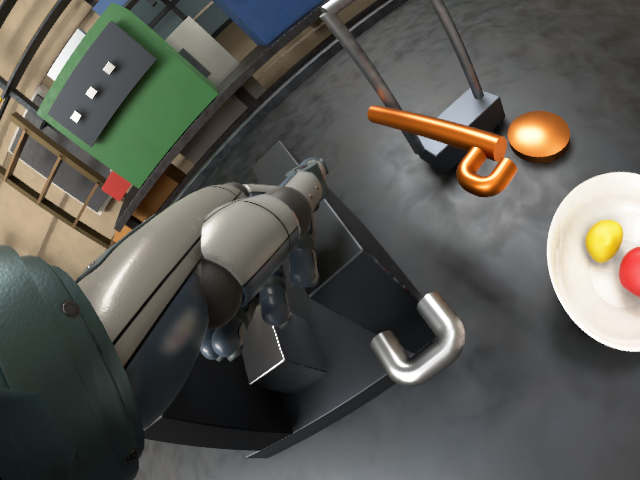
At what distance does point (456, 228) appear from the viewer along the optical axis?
0.346 m

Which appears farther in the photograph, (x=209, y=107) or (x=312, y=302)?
(x=209, y=107)

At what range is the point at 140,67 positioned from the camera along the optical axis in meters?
1.362

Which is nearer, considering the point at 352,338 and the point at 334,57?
the point at 352,338

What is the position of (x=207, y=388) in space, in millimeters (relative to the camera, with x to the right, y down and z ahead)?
(-106, 139, 251)

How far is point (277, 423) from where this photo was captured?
0.285 meters

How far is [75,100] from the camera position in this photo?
50.66 inches

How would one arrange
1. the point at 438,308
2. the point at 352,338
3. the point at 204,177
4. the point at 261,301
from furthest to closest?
the point at 204,177, the point at 352,338, the point at 438,308, the point at 261,301

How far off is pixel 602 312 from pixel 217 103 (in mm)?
2024

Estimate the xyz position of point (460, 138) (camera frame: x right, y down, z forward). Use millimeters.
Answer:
(118, -86, 230)

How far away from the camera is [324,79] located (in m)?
0.831

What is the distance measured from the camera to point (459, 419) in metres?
0.237

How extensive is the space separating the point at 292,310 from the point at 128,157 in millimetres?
1908

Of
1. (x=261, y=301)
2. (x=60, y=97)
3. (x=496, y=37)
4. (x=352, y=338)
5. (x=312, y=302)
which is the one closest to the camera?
(x=261, y=301)

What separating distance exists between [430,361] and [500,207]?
24.4 centimetres

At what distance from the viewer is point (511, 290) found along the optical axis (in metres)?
0.269

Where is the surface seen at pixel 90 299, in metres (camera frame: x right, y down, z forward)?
(-0.049, 0.013, 0.051)

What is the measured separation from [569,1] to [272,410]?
0.957 metres

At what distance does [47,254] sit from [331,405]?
4.350m

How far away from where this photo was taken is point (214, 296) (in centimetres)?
7.8

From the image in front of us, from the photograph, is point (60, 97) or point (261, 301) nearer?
point (261, 301)

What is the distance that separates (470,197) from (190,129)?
73.67 inches

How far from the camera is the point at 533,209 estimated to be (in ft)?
0.950
